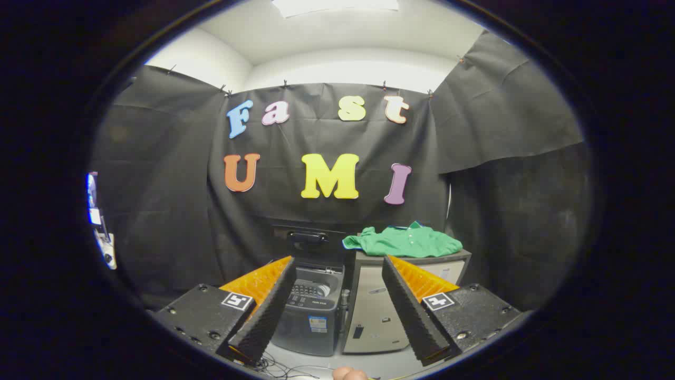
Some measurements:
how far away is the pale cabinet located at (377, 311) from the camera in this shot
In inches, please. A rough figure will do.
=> Looks like 16 in.
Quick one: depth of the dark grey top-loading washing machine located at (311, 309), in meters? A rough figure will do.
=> 0.41 m from the camera.
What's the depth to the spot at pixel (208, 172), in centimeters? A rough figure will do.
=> Maybe 102 cm.
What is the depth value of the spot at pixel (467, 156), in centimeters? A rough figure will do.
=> About 70 cm.
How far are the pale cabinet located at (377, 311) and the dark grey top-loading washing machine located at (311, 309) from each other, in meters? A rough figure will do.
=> approx 0.22 m
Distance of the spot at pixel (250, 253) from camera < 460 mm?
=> Nope
